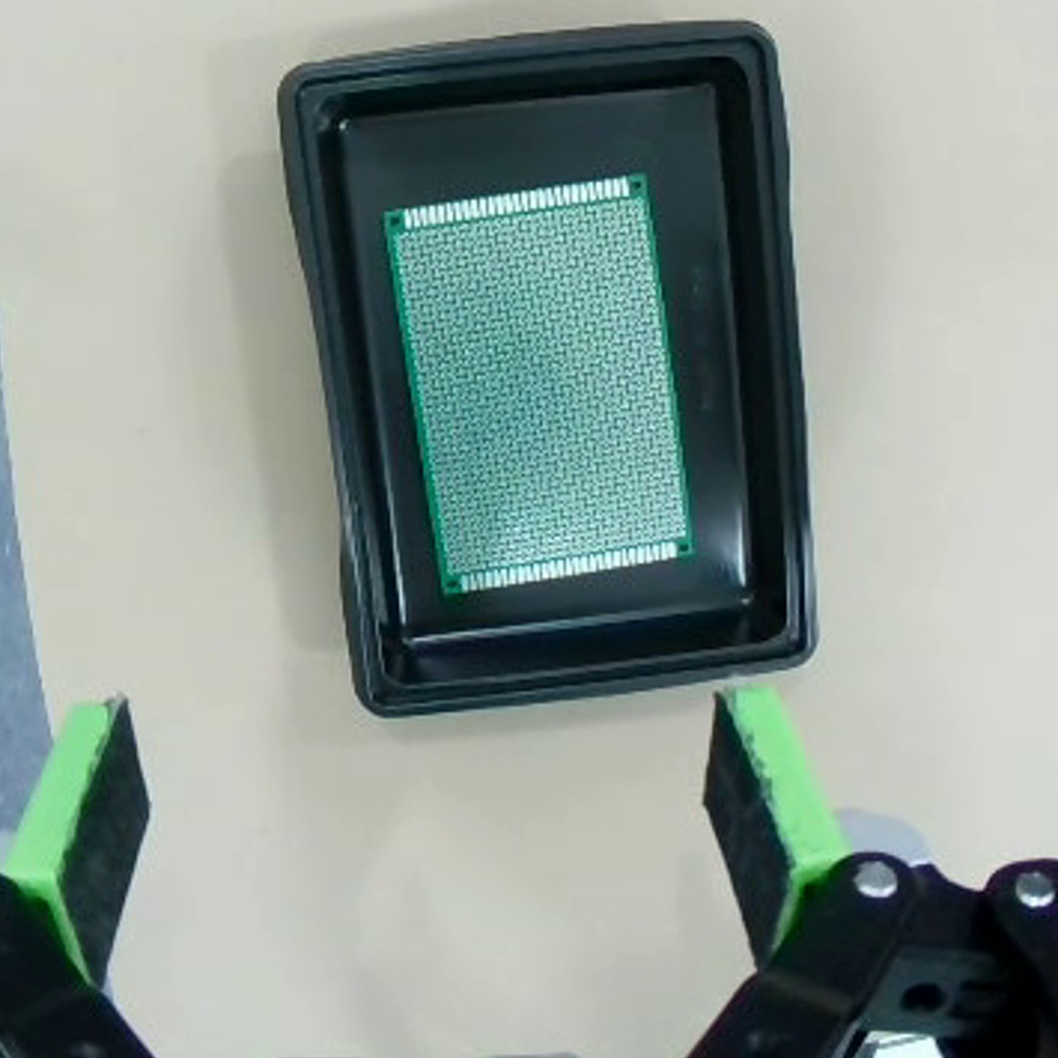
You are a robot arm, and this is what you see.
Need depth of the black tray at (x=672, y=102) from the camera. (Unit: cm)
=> 30.8cm
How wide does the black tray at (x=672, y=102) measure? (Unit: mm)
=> 134mm
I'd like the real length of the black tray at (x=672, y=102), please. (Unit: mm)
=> 192mm
